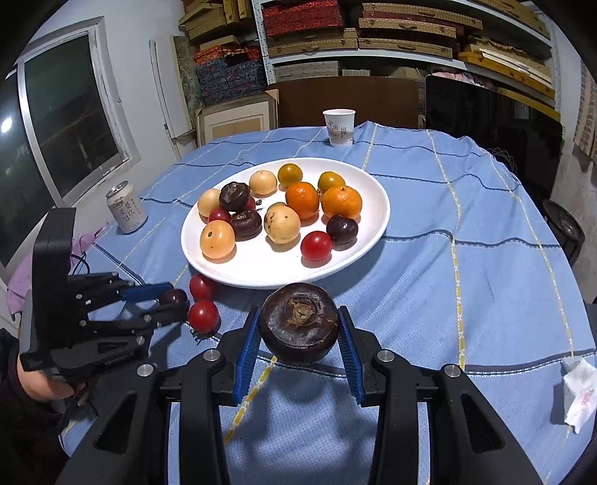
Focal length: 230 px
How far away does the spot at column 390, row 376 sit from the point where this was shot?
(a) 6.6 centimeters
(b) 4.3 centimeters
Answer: a
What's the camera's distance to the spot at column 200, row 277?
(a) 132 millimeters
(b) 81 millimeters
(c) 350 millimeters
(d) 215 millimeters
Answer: d
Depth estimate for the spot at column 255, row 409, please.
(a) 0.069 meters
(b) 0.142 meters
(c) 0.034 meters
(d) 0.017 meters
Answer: b
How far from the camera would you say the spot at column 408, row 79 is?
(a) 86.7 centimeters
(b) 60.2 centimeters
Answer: a
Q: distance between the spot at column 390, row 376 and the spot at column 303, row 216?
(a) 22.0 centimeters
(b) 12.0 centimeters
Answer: a
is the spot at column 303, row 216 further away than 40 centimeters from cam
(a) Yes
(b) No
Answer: b
